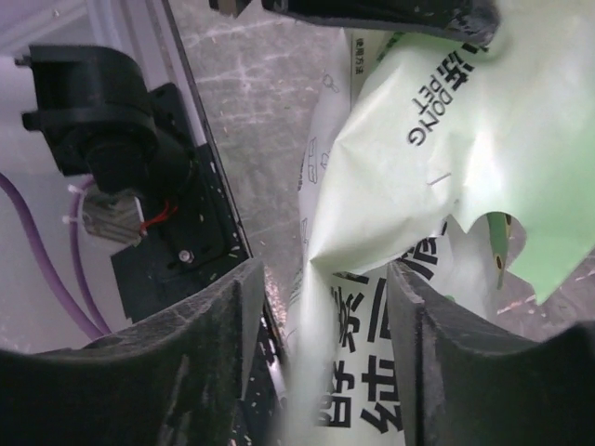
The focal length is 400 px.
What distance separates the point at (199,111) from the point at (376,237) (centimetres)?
About 33.3 cm
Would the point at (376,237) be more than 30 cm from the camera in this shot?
No
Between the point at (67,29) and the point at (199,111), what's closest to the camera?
The point at (199,111)
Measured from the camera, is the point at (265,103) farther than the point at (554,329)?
Yes
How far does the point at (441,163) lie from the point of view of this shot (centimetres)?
About 15.1 cm
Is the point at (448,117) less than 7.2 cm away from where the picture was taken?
No
